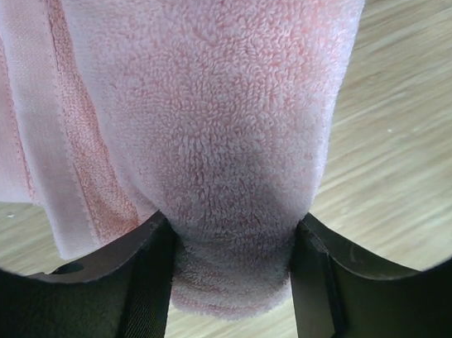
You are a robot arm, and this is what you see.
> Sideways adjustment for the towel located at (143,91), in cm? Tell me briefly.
2.4 centimeters left, more or less.
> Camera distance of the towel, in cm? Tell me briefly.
About 9.0 centimeters from the camera.
